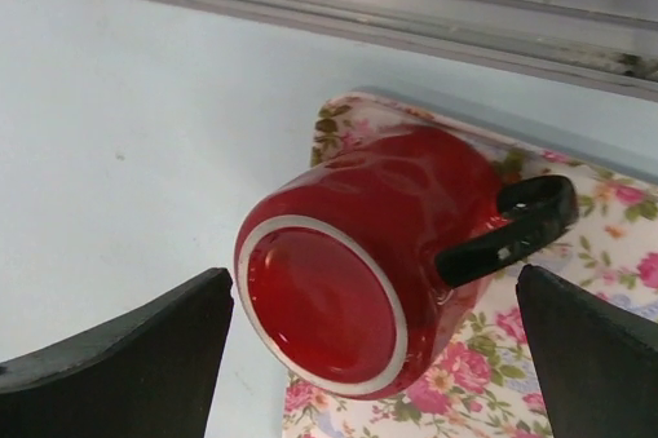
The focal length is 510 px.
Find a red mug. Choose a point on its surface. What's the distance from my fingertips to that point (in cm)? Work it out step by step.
Where the fingertips would meet: pixel (374, 272), depth ≈ 14.9 cm
Red mug: pixel (362, 262), depth ≈ 15.0 cm
Forward = object depth - fingertip depth = 15.0 - 14.9 = 0.1 cm
Right of the fingertips ≈ -0.3 cm
Down from the fingertips ≈ -0.3 cm
Distance = √(forward² + right² + down²) = √(0.1² + (-0.3)² + (-0.3)²) = 0.4 cm
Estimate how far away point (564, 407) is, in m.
0.11
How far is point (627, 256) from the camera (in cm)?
19.8
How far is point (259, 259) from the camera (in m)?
0.18
